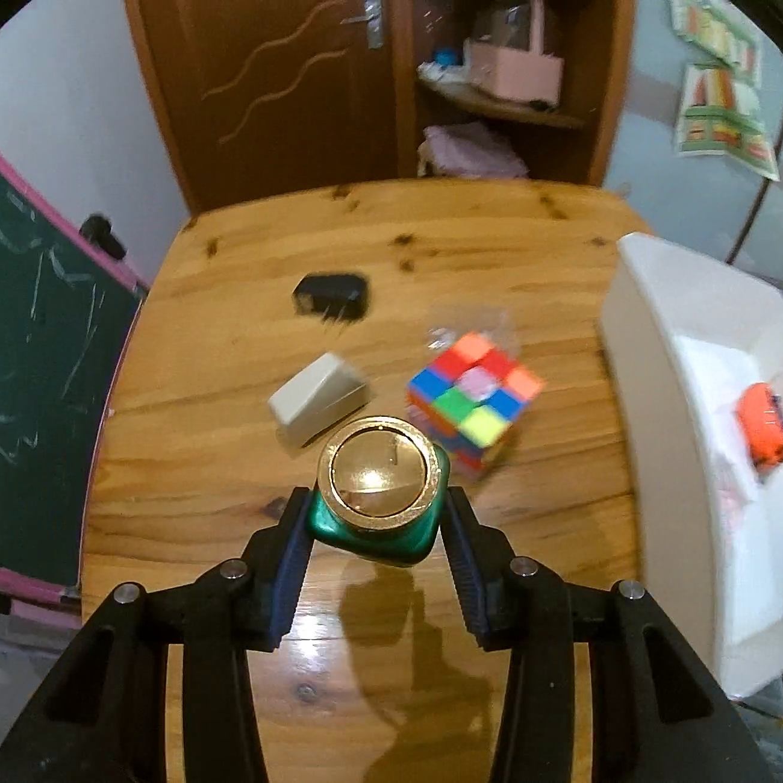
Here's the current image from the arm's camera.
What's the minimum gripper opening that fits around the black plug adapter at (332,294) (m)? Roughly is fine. 0.04 meters
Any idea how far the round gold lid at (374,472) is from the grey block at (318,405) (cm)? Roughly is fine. 13 centimeters
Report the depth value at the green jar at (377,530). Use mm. 92 millimeters
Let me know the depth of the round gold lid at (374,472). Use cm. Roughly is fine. 10 centimeters
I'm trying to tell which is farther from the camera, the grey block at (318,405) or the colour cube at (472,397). the grey block
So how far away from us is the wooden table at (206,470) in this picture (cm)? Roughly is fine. 24 centimeters
